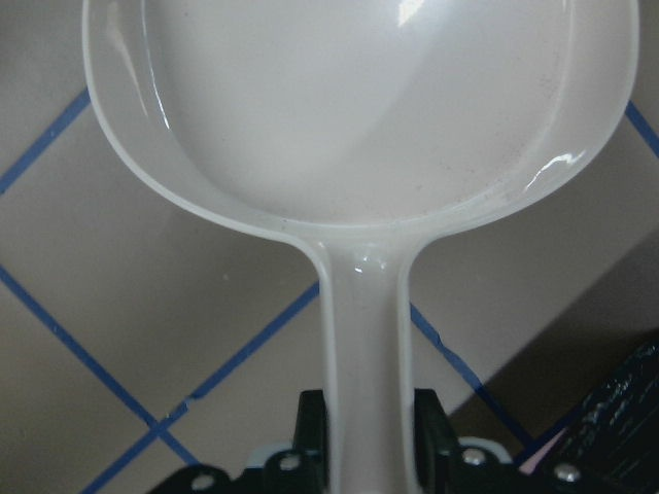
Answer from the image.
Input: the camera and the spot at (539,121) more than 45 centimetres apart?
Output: no
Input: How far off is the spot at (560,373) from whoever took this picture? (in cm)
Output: About 40.6 centimetres.
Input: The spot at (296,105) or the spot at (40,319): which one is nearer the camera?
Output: The closer one is the spot at (296,105).
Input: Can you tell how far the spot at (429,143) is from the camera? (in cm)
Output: 21.9 centimetres, roughly.
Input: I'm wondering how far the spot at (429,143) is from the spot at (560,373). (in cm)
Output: approx 28.4 centimetres
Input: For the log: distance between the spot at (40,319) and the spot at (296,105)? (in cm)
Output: Best guess: 27.8 centimetres.
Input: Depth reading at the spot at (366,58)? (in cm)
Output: Roughly 22.1 centimetres from the viewpoint.
